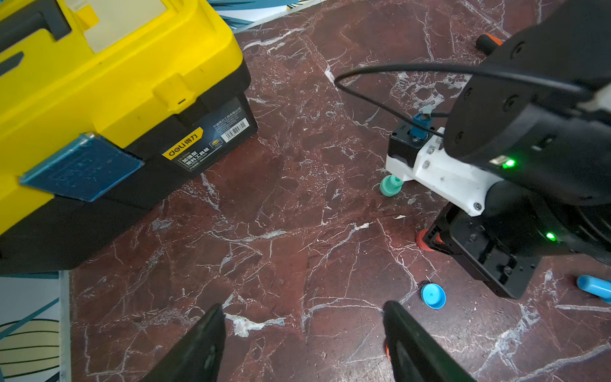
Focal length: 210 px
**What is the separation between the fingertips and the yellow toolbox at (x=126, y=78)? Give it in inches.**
The Euclidean distance from the gripper fingertips to the yellow toolbox at (x=126, y=78) is 8.5 inches.

